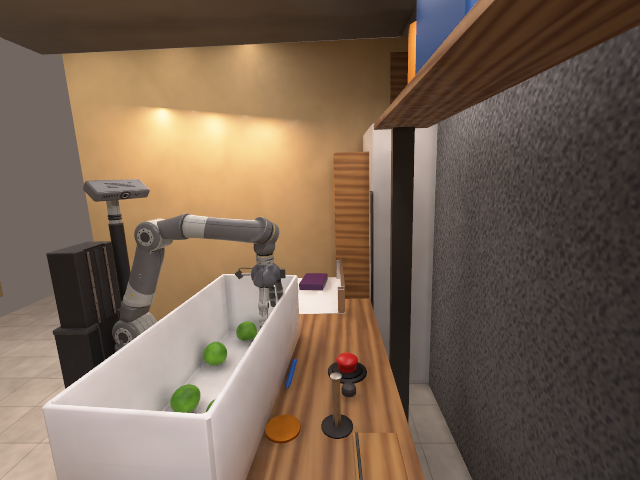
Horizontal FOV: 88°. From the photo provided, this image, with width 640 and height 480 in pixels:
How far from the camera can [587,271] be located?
2.646 ft

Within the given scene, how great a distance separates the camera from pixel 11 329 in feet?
10.843

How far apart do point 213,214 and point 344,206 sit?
3.651 ft

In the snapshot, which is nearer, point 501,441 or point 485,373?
point 501,441

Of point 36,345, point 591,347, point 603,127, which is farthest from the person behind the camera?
point 36,345

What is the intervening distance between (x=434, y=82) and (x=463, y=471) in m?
1.736

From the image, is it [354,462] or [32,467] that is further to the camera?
[32,467]

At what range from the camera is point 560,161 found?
0.892 meters

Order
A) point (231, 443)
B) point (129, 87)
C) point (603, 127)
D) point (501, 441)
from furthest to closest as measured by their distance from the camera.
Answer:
point (129, 87) > point (501, 441) > point (603, 127) > point (231, 443)

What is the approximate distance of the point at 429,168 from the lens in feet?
6.428

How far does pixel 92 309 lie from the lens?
1.171 meters

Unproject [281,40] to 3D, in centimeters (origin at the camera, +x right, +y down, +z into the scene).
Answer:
(-32.8, -170.2, 281.9)

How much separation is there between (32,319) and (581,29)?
4753 mm

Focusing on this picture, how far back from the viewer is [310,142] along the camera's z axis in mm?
2490

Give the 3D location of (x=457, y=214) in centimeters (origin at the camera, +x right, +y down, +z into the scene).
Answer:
(68.2, -12.7, 164.0)

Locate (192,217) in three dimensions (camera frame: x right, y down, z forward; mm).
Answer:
(-422, -75, 1095)

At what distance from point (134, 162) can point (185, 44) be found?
1145 millimetres

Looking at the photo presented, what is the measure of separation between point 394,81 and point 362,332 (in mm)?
1829

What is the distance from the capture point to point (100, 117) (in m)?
2.510

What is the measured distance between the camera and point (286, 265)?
2685mm

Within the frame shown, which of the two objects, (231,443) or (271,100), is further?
(271,100)

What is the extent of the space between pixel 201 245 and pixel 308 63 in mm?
1610

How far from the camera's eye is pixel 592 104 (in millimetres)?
778
